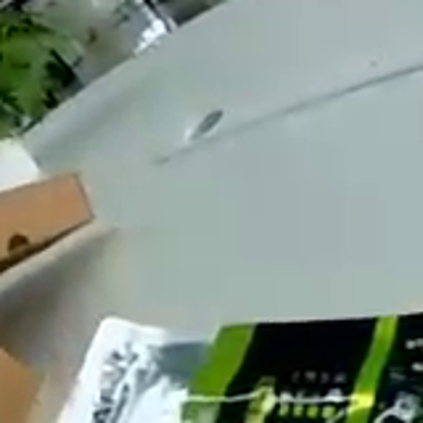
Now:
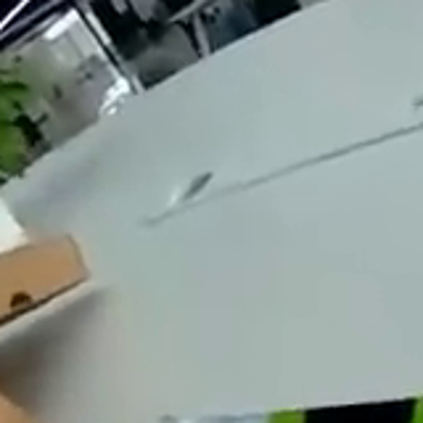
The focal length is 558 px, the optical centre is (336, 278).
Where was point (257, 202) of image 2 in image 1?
[266, 140]
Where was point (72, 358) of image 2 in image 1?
[73, 301]
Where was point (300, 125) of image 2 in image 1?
[317, 61]
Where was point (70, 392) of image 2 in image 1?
[66, 338]
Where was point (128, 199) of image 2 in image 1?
[142, 139]
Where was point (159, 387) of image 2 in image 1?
hidden
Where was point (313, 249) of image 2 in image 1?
[316, 190]
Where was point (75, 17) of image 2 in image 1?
out of view
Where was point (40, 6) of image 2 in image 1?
out of view
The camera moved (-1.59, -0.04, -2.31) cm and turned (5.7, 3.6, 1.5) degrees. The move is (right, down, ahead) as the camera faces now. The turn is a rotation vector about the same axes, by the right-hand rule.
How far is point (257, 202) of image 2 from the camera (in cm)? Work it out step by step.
Match in image 1: (266, 140)
Lens distortion: too large to triangulate
Depth by eye ≈ 38.8 cm
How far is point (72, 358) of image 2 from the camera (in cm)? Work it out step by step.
Match in image 1: (73, 301)
Lens distortion: too large to triangulate
Depth by eye ≈ 36.1 cm
